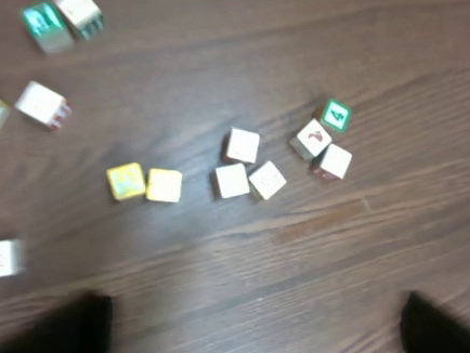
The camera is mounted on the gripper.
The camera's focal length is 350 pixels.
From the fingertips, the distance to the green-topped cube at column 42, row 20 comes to 352 millimeters.
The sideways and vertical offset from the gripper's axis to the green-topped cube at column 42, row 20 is 187 millimeters to the left and 67 millimeters up.
